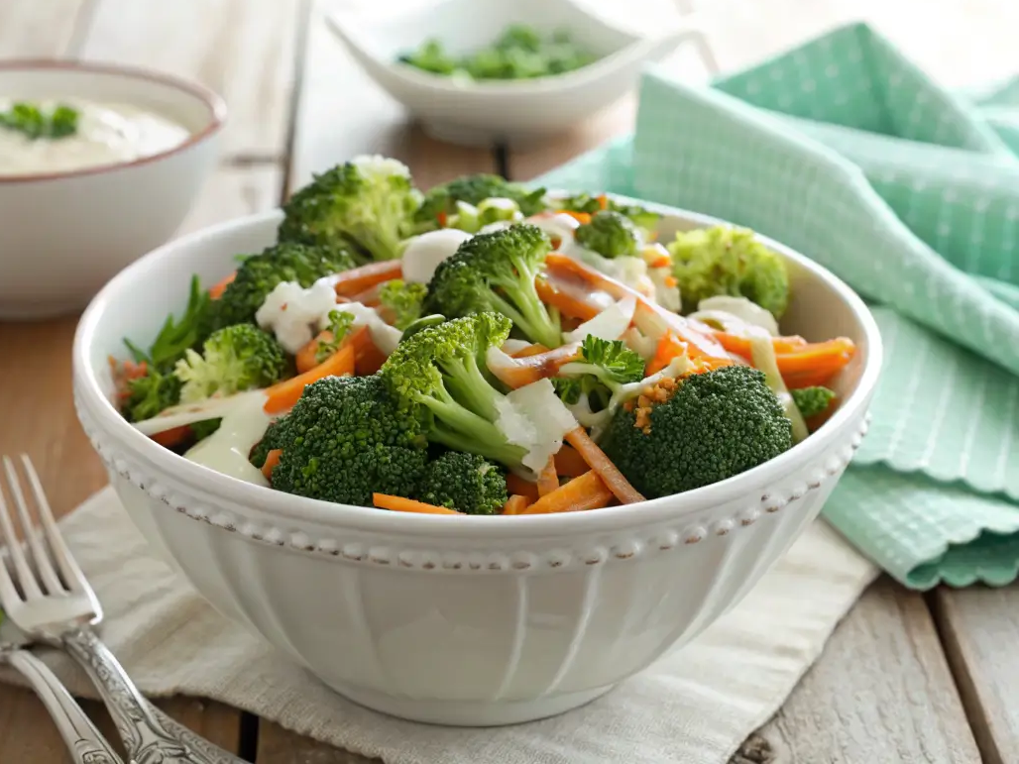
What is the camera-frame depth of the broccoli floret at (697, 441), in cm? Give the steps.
Edges: (619, 469), (775, 396)
Physical size across the line of sight ≈ 4.6 cm
Size in the image = √((775 − 619)² + (469 − 396)²) = 172 px
Focal length ≈ 2290 px
Depth = focal length × physical size ÷ size in the image = 2290 × 4.6 ÷ 172 = 61.2 cm
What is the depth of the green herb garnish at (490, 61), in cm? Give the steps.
Edges: (399, 60), (596, 53)
Physical size across the line of sight ≈ 9.8 cm
Size in the image = √((596 − 399)² + (60 − 53)²) = 197 px
Depth = focal length × physical size ÷ size in the image = 2290 × 9.8 ÷ 197 = 113.9 cm
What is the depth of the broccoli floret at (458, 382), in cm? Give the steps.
Edges: (492, 312), (493, 460)
Physical size across the line of sight ≈ 3.9 cm
Size in the image = √((493 − 492)² + (460 − 312)²) = 148 px
Depth = focal length × physical size ÷ size in the image = 2290 × 3.9 ÷ 148 = 60.3 cm
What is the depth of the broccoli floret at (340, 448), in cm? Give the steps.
Edges: (251, 459), (429, 459)
Physical size across the line of sight ≈ 4.7 cm
Size in the image = 429 − 251 = 178 px
Depth = focal length × physical size ÷ size in the image = 2290 × 4.7 ÷ 178 = 60.5 cm
